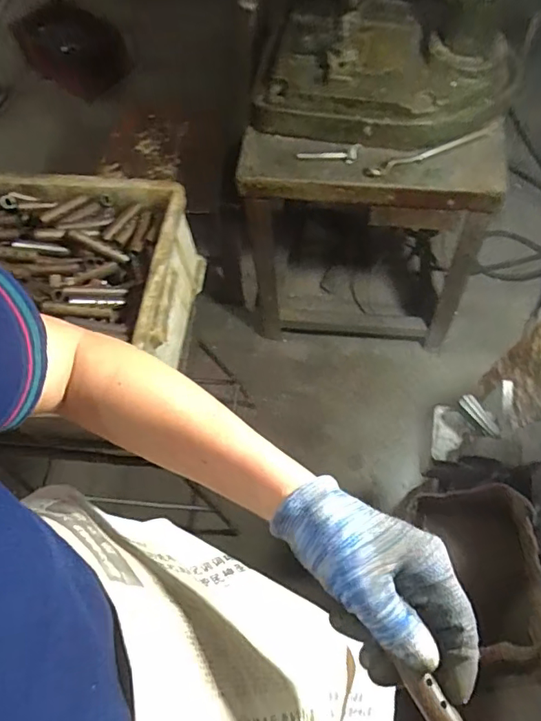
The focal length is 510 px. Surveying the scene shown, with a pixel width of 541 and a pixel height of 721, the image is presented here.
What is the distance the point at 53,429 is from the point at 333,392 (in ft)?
3.052

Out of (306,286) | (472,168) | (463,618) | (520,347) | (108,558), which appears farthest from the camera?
(306,286)

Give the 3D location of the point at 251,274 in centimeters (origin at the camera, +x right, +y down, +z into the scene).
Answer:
(-5.3, -25.7, 156.8)

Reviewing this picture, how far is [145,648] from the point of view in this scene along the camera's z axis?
0.272 m

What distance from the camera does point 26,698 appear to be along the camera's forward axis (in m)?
0.200

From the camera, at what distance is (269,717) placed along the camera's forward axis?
0.320 metres

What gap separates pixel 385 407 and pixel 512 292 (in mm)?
512

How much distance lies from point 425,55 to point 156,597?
1.058 m

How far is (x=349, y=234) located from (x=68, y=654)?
1626mm

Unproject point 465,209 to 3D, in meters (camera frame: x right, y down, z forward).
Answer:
(0.379, -0.292, 0.993)

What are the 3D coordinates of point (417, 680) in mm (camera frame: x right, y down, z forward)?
(80, 175, 268)

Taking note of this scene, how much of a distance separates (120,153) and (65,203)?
58.7 centimetres

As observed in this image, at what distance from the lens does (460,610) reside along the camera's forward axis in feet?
0.879

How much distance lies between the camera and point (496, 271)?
66.22 inches

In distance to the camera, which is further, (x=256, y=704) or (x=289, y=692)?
(x=289, y=692)

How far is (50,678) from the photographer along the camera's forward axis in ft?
0.698

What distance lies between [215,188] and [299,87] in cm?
34.4

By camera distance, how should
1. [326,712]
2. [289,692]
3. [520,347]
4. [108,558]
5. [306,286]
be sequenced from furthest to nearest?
[306,286]
[520,347]
[326,712]
[289,692]
[108,558]

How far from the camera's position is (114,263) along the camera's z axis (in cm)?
71.2

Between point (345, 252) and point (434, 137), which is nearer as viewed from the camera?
point (434, 137)

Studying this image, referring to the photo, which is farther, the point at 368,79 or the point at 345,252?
the point at 345,252

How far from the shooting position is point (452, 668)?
261mm

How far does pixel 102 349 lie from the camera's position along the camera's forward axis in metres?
0.356
